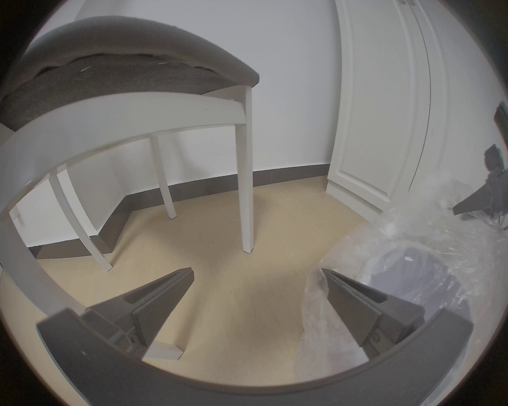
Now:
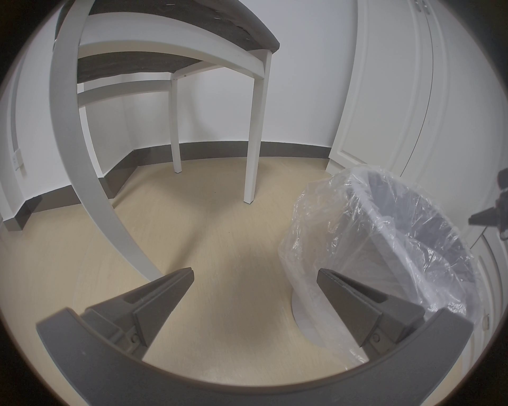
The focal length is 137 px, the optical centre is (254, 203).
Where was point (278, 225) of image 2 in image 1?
[282, 275]
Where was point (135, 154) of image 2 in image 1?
[127, 200]
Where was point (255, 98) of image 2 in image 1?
[240, 148]
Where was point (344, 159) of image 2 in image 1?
[344, 180]
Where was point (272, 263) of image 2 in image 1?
[279, 322]
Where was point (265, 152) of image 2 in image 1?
[261, 182]
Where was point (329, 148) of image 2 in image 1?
[326, 166]
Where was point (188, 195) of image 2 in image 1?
[185, 247]
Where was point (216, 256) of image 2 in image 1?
[221, 320]
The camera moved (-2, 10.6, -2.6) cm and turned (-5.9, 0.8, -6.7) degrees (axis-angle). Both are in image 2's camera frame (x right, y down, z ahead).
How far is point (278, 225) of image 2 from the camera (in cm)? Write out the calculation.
Same point in image 1: (282, 275)
Lens distortion: too large to triangulate
Depth by eye ≈ 38.8 cm
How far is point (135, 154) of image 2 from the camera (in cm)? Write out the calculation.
Same point in image 1: (127, 200)
Lens distortion: too large to triangulate
Depth by eye ≈ 54.2 cm
